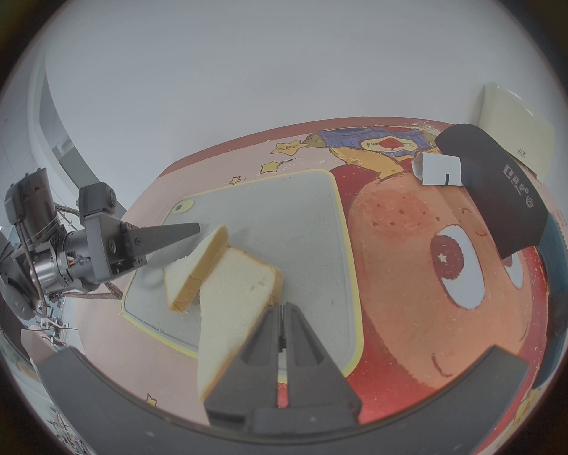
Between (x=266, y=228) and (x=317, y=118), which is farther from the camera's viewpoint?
(x=317, y=118)

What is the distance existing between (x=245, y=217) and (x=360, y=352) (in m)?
0.150

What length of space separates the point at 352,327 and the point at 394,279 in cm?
4.4

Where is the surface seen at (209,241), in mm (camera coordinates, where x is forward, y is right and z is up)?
(107, -55, -10)

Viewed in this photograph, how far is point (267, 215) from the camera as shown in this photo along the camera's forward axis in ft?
0.508

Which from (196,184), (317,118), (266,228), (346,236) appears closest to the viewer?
(346,236)

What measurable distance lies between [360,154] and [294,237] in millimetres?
166

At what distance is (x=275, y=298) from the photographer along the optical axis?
8.9cm

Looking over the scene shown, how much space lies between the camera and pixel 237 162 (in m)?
0.278

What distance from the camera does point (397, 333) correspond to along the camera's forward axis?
6.7 cm

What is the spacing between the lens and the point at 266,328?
67 millimetres

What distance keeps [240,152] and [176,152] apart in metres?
0.358

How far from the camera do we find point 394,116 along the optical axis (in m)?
0.276

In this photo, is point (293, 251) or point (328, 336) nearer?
point (328, 336)

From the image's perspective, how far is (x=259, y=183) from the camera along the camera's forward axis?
19.8 centimetres

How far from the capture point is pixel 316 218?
13.6 cm

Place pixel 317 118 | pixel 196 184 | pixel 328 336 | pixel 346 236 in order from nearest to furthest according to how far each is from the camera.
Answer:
pixel 328 336 < pixel 346 236 < pixel 196 184 < pixel 317 118

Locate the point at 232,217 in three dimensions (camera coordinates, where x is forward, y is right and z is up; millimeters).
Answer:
(168, -58, 12)

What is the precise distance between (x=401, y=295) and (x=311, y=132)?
32.3 centimetres

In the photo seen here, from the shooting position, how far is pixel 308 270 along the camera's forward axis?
4.21 inches

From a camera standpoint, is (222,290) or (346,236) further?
(346,236)

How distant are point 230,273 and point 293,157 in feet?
0.654

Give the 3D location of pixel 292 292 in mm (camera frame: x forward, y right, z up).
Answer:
(100, 6, -44)
